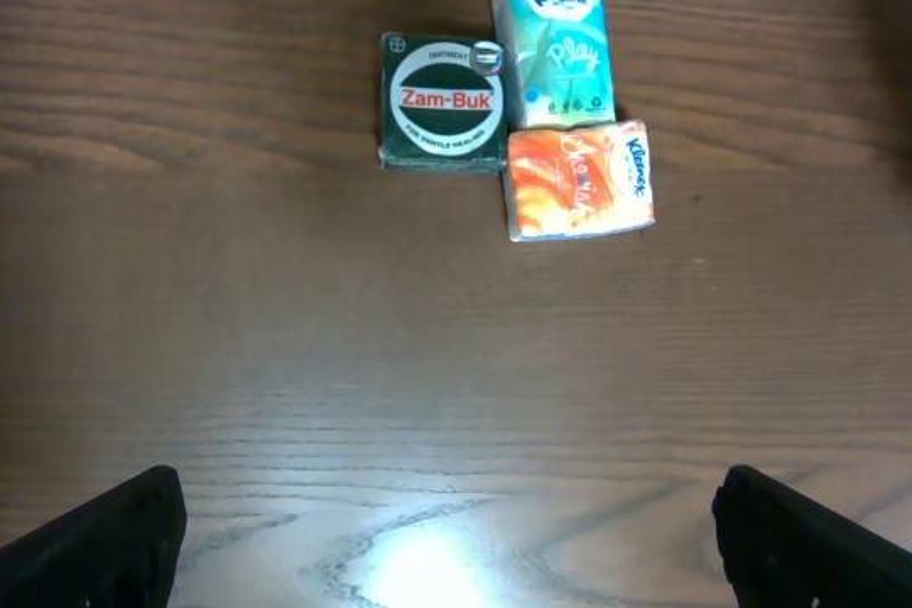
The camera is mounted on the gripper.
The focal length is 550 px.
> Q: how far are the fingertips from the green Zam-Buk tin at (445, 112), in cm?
21.7
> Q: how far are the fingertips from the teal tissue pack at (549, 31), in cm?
24.7
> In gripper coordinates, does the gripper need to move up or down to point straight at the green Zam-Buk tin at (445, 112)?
up
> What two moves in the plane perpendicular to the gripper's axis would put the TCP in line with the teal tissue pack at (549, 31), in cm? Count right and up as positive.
[5.1, 7.5]
